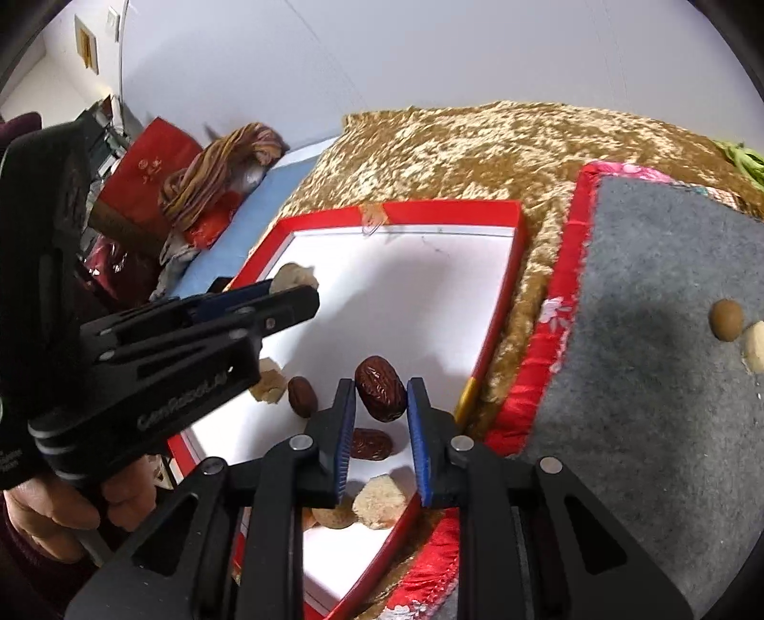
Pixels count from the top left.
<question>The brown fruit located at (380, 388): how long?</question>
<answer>approximately 0.026 m</answer>
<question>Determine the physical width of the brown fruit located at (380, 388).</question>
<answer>approximately 0.017 m</answer>
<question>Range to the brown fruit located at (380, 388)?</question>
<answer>approximately 0.107 m</answer>
